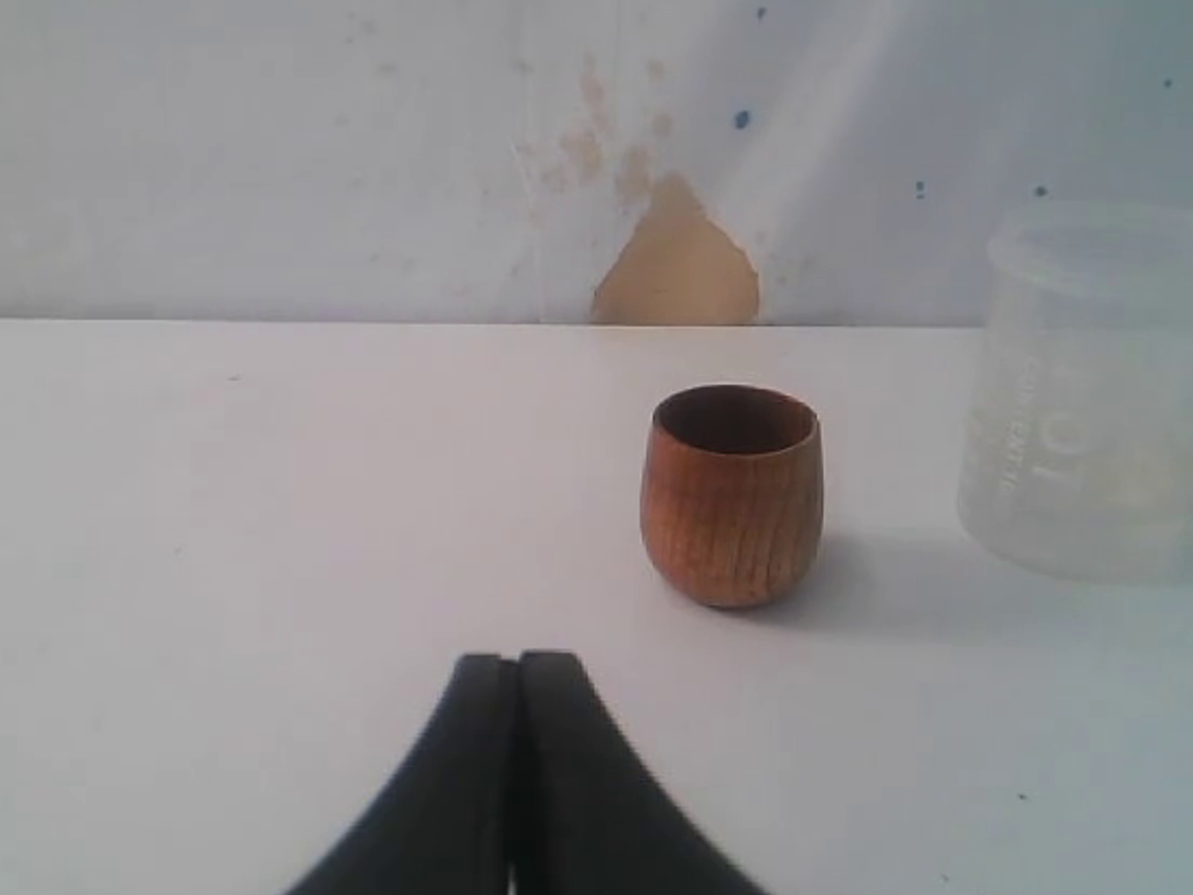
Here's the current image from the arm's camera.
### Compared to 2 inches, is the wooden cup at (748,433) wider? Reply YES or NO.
YES.

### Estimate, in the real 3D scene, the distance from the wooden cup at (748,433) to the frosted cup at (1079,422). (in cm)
13.1 centimetres.

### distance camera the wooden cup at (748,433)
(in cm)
46.5 centimetres.

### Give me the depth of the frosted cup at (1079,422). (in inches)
17.3 inches.

